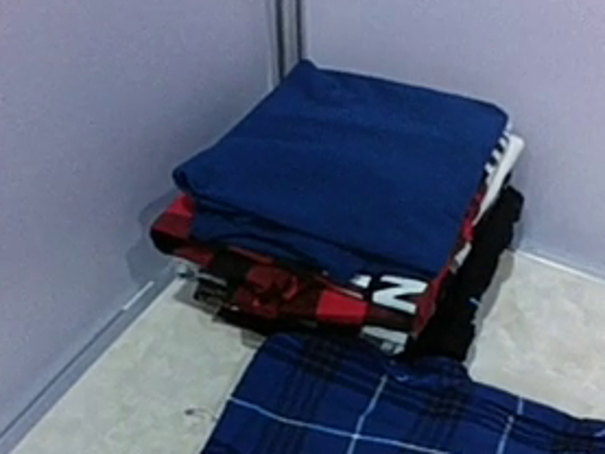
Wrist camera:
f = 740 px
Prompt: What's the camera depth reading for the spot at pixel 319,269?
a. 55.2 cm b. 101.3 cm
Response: a. 55.2 cm

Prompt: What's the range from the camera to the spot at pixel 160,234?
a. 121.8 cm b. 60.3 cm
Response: b. 60.3 cm

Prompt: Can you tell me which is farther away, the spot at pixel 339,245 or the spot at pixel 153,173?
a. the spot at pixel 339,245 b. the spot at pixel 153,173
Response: b. the spot at pixel 153,173

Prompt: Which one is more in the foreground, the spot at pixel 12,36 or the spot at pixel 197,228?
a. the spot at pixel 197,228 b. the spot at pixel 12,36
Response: b. the spot at pixel 12,36

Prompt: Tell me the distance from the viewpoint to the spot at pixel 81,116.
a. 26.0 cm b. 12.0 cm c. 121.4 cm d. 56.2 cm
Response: d. 56.2 cm

